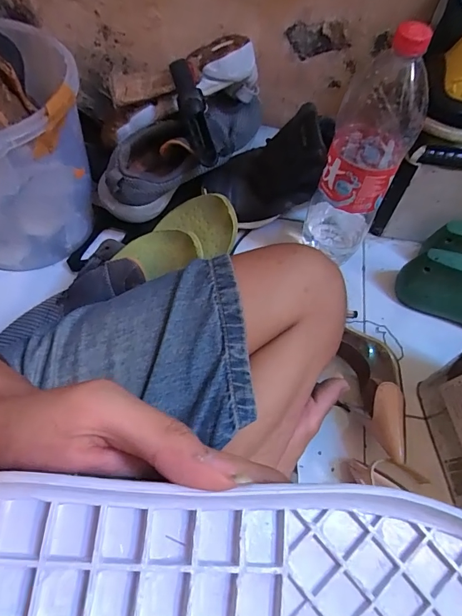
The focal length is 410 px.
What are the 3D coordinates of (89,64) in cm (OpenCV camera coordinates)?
(-22.8, -39.3, 65.8)

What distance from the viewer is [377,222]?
0.640m

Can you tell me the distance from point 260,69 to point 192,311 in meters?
0.444

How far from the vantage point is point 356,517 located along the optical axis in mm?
166

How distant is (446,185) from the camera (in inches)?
21.82

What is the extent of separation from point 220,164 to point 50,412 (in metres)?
0.518

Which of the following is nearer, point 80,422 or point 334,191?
point 80,422

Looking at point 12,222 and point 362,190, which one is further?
point 12,222

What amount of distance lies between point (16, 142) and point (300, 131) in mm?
315

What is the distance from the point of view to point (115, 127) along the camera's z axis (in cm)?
58.6

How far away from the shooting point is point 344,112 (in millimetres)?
456

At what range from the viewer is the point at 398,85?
0.404 m

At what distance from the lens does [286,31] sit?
0.566m

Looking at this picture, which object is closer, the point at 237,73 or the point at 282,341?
the point at 282,341

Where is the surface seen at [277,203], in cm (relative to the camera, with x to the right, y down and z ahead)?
(6.7, -15.0, 58.7)

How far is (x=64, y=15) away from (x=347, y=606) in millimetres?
753

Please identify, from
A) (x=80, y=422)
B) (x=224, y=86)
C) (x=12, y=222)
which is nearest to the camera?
(x=80, y=422)

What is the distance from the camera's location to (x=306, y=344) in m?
0.388

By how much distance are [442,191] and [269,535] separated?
551 mm

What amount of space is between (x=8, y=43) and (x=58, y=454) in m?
0.540

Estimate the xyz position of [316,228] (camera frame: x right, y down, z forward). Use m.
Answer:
(0.131, -0.121, 0.622)

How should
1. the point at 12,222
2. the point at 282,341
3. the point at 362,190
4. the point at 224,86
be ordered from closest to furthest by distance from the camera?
the point at 282,341, the point at 362,190, the point at 12,222, the point at 224,86

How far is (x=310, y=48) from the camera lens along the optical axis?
1.918 ft
